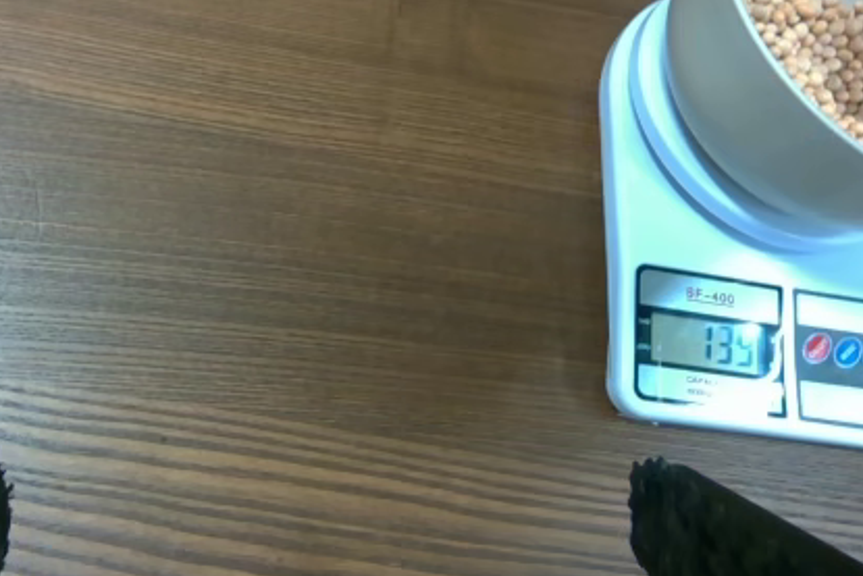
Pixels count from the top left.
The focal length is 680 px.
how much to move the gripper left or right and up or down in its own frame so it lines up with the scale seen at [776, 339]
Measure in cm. 18.4cm right and 8.3cm down.
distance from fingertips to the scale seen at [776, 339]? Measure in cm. Roughly 26.1cm.
